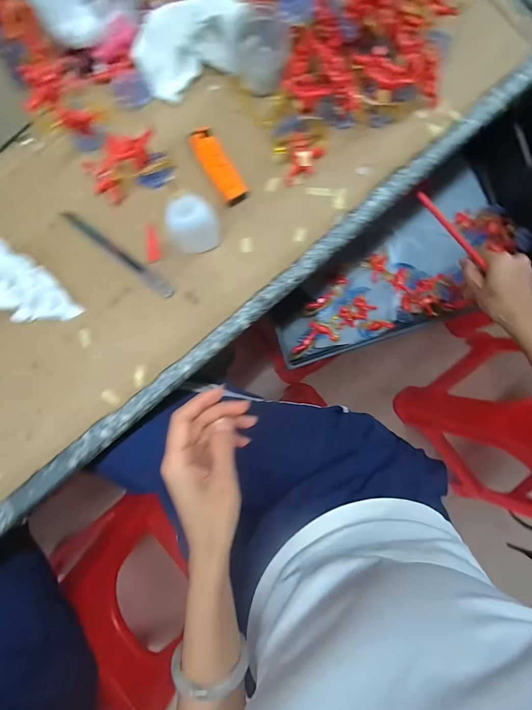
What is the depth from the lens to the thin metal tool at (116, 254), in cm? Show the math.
Opposite edges: (65, 211), (172, 294)
True size across the view ≈ 13.5 cm
Size in pixels = √((172 − 65)² + (294 − 211)²) = 135 px
Focal length ≈ 330 px
Depth = focal length × true size / size in pixels = 330 × 13.5 / 135 = 33.0 cm
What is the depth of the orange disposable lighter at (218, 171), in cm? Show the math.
Opposite edges: (194, 130), (240, 201)
True size across the view ≈ 8.4 cm
Size in pixels = √((240 − 194)² + (201 − 130)²) = 85 px
Depth = focal length × true size / size in pixels = 330 × 8.4 / 85 = 32.6 cm
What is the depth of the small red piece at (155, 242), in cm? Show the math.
Opposite edges: (150, 224), (155, 262)
True size across the view ≈ 3.8 cm
Size in pixels = √((155 − 150)² + (262 − 224)²) = 38 px
Depth = focal length × true size / size in pixels = 330 × 3.8 / 38 = 33.0 cm
